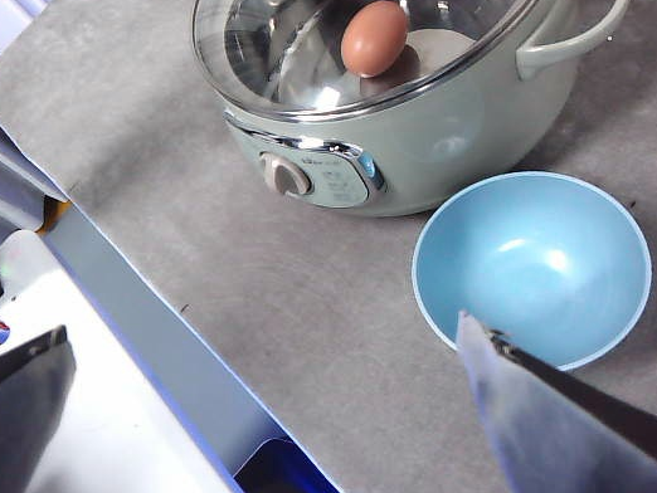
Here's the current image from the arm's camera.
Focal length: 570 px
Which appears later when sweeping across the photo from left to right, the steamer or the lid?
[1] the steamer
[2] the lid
1
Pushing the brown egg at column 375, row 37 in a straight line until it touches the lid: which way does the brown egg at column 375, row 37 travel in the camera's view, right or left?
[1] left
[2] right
1
